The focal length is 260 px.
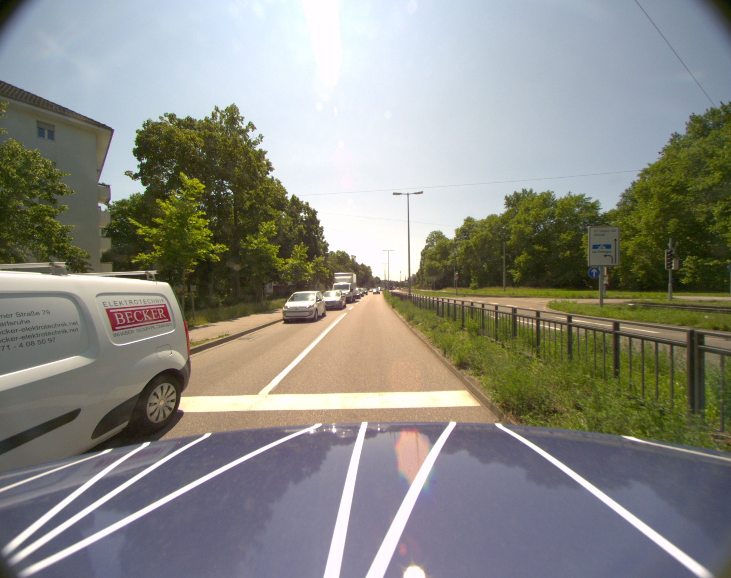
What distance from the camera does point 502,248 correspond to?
68.2 meters

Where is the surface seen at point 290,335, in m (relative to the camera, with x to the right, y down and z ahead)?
(-2.84, 1.75, 9.77)

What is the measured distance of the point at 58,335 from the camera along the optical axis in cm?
211

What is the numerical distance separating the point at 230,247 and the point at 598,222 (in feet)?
241

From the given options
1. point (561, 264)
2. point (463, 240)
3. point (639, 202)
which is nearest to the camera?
point (639, 202)

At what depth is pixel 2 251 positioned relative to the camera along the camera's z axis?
9.76m

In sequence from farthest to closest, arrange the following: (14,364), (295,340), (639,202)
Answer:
(639,202)
(295,340)
(14,364)

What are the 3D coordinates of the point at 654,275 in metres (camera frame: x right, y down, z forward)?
(40.42, -1.83, 36.58)

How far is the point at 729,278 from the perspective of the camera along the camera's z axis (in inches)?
1132

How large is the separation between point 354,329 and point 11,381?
903cm

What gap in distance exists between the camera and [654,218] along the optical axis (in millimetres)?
35136

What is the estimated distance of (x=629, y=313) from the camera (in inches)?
472

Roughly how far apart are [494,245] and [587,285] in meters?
21.7

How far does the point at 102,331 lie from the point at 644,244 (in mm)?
53704

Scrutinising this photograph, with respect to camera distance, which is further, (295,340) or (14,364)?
(295,340)

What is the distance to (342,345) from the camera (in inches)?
302

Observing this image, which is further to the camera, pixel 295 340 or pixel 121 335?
pixel 295 340

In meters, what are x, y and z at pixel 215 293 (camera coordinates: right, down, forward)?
(-13.39, 0.38, 23.22)

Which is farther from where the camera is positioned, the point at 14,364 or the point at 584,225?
the point at 584,225

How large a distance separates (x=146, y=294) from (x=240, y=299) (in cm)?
2127

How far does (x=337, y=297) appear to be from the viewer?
19.7 m

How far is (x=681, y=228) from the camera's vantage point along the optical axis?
3508cm

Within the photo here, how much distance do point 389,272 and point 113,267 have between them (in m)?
39.1
